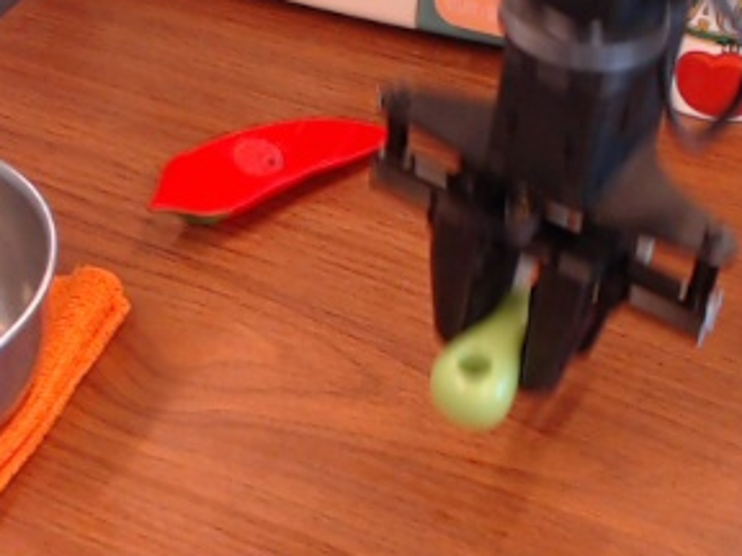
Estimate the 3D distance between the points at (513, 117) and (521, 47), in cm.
2.6
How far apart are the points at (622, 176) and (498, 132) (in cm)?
3.4
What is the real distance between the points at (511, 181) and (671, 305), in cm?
5.1
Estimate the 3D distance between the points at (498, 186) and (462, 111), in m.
0.023
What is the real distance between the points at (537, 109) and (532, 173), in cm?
1.9
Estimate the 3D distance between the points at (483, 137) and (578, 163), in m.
0.034
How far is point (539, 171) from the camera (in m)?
0.384
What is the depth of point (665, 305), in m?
0.394
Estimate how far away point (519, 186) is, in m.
0.387
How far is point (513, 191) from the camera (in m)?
0.389
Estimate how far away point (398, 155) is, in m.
0.420
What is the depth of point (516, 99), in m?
0.375
